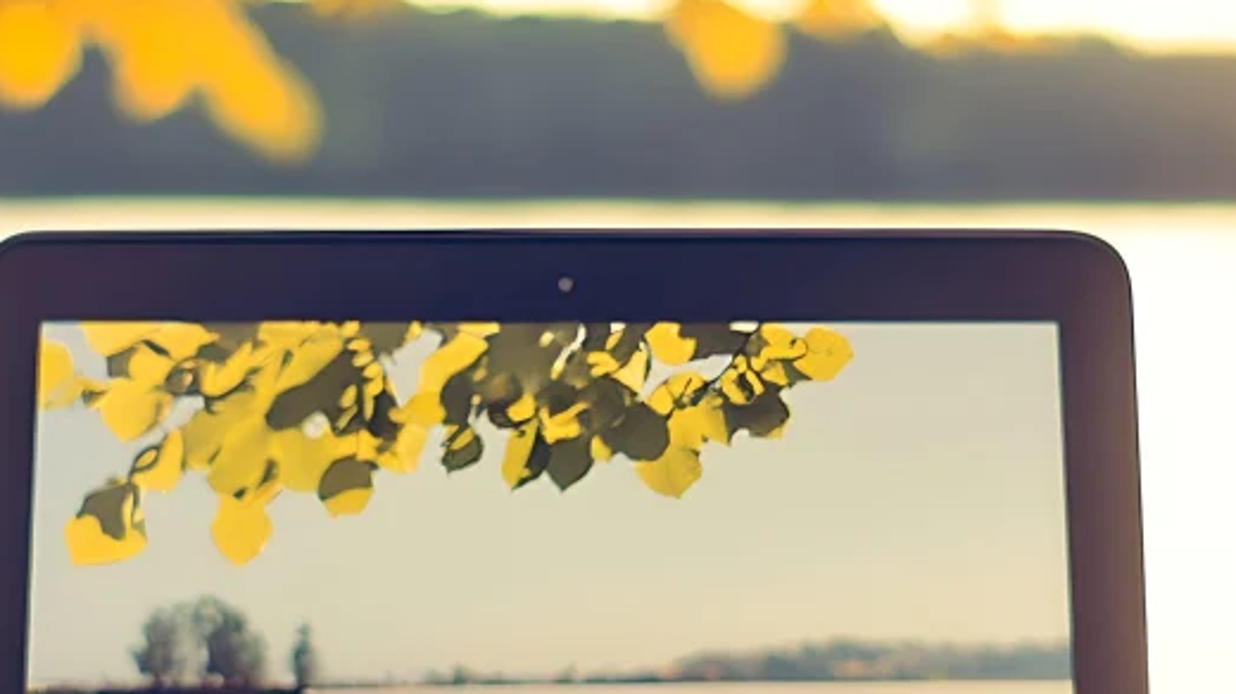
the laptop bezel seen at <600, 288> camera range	0.842 m.
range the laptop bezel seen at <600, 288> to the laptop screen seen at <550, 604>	0.094 m.
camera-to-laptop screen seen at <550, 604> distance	0.820 m.
